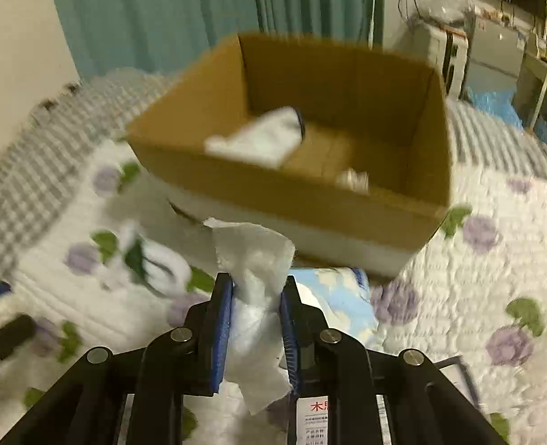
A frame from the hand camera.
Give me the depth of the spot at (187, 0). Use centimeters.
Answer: Approximately 94.1 cm
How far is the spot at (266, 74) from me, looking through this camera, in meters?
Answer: Approximately 0.286 m
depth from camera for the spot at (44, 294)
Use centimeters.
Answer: Approximately 20.9 cm
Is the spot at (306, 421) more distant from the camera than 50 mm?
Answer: Yes
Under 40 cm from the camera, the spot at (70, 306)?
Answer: Yes
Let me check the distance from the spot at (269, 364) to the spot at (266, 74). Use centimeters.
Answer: Approximately 29.1 cm
